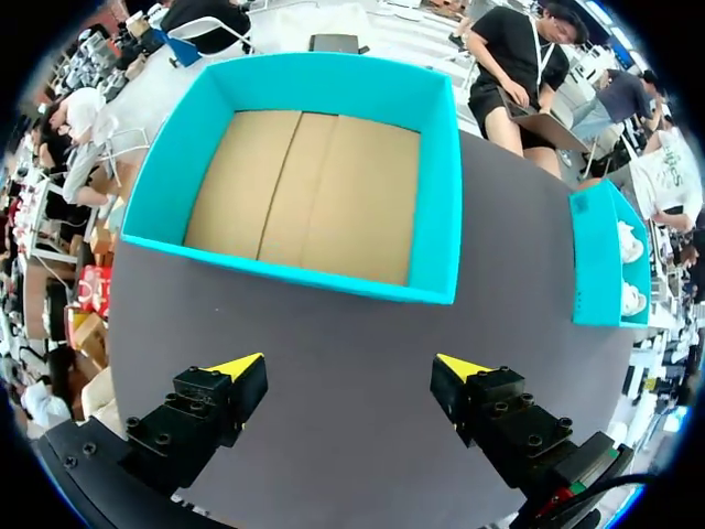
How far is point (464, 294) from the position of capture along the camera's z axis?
323mm

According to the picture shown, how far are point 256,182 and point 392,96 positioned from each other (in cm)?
25.0

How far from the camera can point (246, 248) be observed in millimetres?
314

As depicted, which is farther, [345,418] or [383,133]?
[383,133]

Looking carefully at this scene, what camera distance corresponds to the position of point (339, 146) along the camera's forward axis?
1.100 feet

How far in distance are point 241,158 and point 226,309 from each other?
0.245 m

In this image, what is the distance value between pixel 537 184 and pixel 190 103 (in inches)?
25.56

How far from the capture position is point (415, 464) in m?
0.289

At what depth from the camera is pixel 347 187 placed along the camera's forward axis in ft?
1.078

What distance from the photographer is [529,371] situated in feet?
1.023

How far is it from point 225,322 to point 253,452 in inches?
9.33

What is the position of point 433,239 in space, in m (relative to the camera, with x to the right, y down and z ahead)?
(0.088, -0.032, 0.237)

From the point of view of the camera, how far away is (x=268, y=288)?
0.313 m

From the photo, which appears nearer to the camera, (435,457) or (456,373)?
(456,373)

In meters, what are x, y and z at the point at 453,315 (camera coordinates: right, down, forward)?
(0.153, 0.068, 0.319)

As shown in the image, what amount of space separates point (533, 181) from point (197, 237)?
0.649m

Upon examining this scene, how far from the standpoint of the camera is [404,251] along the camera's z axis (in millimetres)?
320

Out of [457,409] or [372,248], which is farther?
[372,248]

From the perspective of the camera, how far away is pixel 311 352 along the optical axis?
30.7 cm

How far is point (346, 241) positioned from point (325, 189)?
86 millimetres

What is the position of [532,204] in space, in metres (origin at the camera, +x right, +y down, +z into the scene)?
(0.364, -0.130, 0.348)
